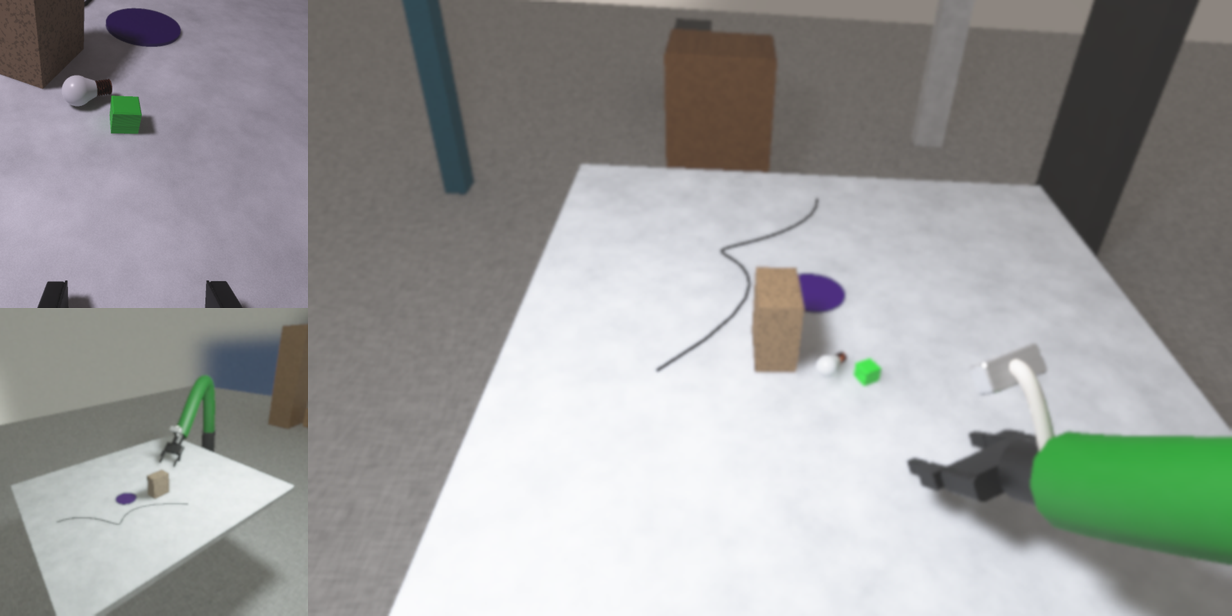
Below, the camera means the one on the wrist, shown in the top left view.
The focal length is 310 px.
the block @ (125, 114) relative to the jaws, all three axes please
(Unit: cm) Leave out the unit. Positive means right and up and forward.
[-0.3, 8.6, 9.7]
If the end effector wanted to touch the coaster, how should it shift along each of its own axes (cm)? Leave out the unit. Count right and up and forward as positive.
[2.3, 18.7, 25.5]
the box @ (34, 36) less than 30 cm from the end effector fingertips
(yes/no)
Yes
